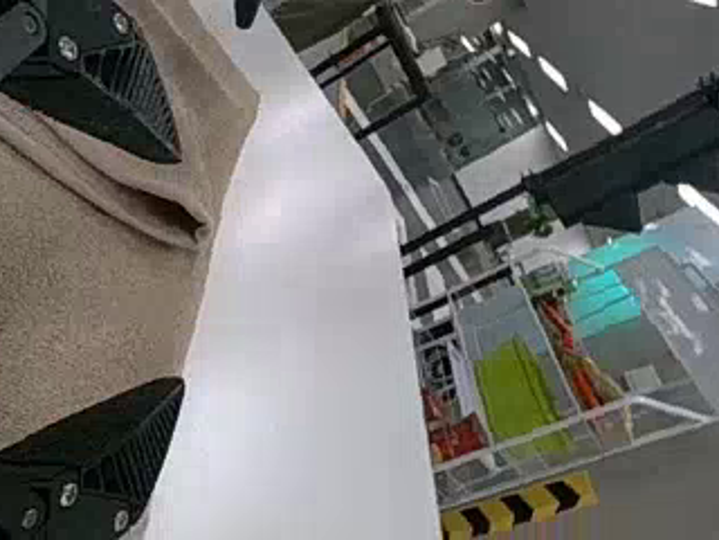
The distance between the lens and pixel x=499, y=439 is 4.9 feet.
From the lens, pixel x=230, y=511 is about 0.9 feet away.
The range offset of pixel x=654, y=284 beyond pixel x=344, y=419 is 4.4 feet.
Relative to the camera, pixel x=711, y=235 sits at a depth of 7.6 feet.
The 3D distance between pixel x=344, y=419 and pixel x=230, y=511 comes to 0.6 feet.
The distance of pixel x=212, y=320 from pixel x=499, y=439 is about 4.5 feet.
The camera sees pixel x=645, y=295 at a depth of 5.8 feet.
In camera coordinates, pixel x=212, y=320 has a depth of 1.1 feet.
